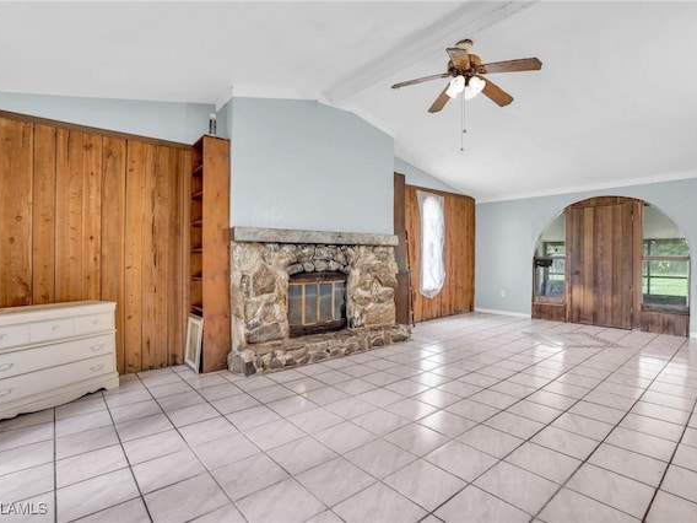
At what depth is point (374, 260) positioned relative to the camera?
15.6 ft

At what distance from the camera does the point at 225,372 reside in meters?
3.69

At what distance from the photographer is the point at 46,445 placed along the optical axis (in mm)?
2286

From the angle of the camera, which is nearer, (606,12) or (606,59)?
(606,12)

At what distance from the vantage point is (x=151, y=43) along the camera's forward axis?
2.82 meters

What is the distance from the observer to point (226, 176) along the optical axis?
3780 millimetres

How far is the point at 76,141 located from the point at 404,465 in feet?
12.4

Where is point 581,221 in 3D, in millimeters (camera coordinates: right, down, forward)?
(4027, -690, 6311)

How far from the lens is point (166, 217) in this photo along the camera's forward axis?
12.6ft

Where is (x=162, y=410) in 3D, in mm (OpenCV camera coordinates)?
(-1398, 1123, 2800)

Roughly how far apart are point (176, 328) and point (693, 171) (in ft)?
23.3

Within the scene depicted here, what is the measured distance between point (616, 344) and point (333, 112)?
479 centimetres

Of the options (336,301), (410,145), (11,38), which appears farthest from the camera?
(410,145)

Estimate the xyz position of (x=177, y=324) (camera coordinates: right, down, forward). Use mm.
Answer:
(-1818, 672, 3952)

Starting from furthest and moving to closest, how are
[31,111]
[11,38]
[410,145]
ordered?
[410,145] > [31,111] > [11,38]

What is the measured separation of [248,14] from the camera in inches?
103

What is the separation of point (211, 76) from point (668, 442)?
4.52 meters

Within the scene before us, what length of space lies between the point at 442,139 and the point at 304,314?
10.2 feet

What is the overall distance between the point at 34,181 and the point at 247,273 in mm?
1900

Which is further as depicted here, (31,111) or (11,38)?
(31,111)

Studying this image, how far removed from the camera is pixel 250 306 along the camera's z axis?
12.3ft

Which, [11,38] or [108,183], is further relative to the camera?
[108,183]

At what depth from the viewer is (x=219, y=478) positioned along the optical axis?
194cm
